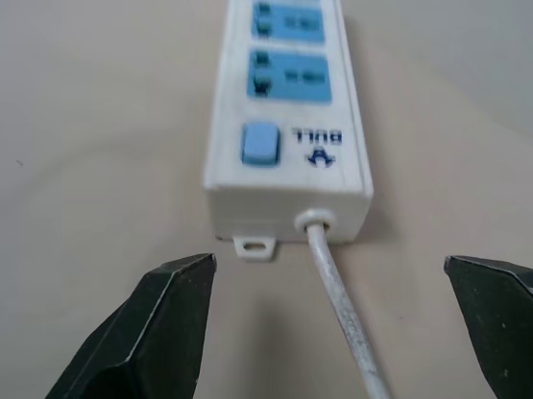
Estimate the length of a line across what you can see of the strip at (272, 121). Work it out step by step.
Actual size ≈ 5.8 cm
Endpoints: (211, 121), (360, 121)
Size in the image = 360 − 211 = 149 px
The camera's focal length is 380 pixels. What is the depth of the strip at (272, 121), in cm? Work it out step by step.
Distance = focal length × actual size / size in the image = 380 × 5.8 / 149 = 14.8 cm
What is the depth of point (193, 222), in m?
0.154
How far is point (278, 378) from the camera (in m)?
0.121
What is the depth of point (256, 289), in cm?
14.1
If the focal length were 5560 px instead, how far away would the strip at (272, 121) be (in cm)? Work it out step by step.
Distance = focal length × actual size / size in the image = 5560 × 5.8 / 149 = 216.4 cm
